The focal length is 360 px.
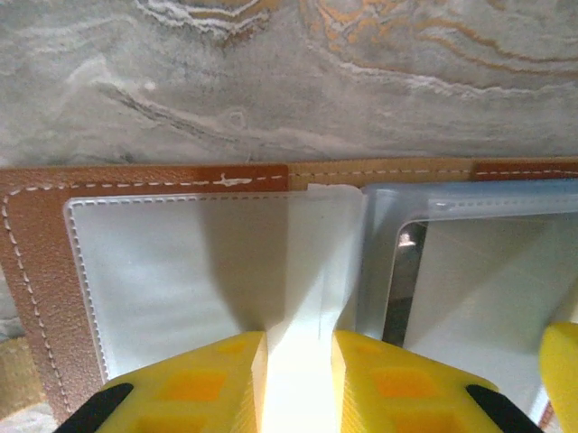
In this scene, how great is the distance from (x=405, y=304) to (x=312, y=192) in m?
0.039

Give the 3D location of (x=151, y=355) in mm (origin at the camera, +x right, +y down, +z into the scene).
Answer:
(-35, 34, 87)

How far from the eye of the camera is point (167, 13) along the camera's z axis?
2.45 inches

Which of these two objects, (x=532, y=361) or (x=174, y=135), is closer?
(x=174, y=135)

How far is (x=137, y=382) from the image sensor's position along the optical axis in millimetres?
64

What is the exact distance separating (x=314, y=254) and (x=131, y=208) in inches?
1.63

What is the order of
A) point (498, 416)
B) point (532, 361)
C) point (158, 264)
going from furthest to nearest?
point (532, 361)
point (158, 264)
point (498, 416)

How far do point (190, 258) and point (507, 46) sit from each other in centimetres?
8.3

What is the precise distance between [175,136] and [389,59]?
0.152 feet

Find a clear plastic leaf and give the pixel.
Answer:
(312, 271)

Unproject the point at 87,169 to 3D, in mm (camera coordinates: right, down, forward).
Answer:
(-41, -10, 70)

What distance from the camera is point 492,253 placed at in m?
0.089

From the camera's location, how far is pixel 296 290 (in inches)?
3.39

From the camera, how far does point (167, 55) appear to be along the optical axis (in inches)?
2.56

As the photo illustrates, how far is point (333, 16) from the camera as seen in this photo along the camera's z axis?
0.067m

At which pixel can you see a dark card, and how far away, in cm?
[396,298], 9.0 cm

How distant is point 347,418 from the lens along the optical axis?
0.068 metres

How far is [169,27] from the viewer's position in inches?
2.49

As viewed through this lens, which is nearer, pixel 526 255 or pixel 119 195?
pixel 119 195
